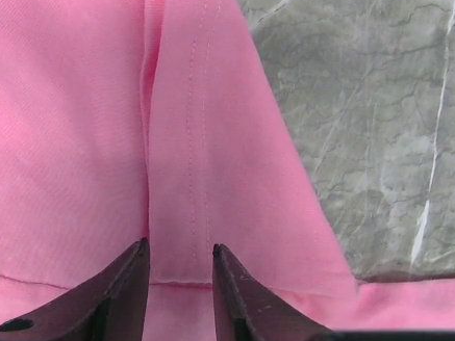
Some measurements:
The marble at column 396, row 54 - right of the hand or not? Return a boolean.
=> True
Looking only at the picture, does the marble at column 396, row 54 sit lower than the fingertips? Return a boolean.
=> False
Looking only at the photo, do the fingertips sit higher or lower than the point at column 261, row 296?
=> Higher
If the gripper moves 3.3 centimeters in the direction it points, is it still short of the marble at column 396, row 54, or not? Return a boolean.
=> True
